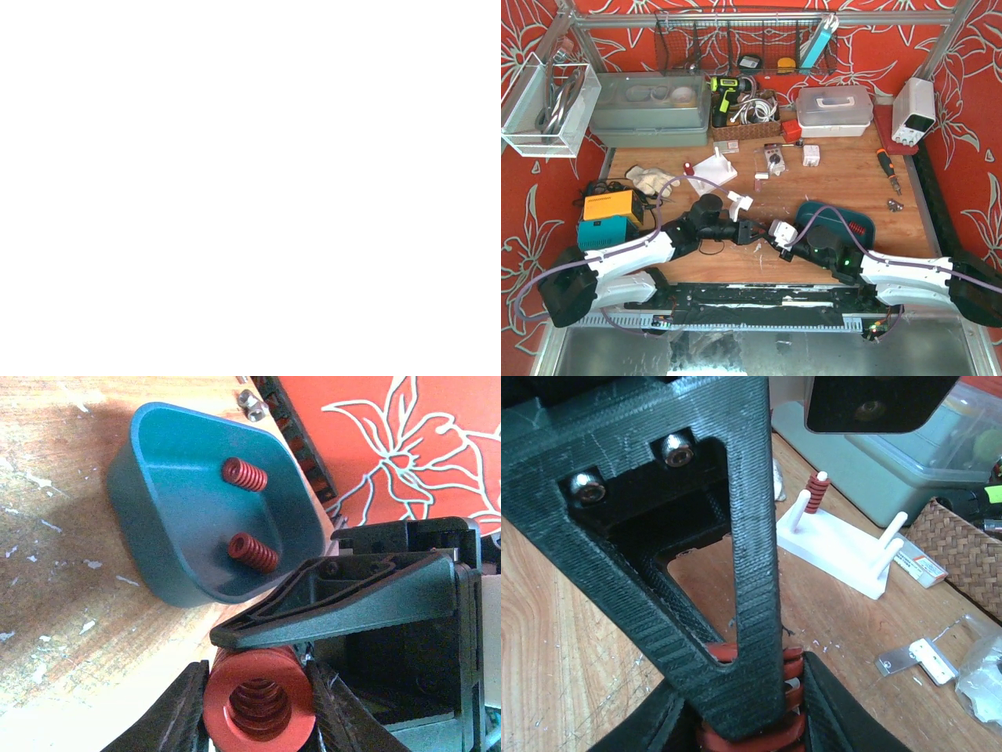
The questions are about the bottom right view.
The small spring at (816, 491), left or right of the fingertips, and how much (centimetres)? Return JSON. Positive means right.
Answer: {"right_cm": 8.9}
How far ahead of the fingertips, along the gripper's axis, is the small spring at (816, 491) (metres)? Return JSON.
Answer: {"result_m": 0.361}
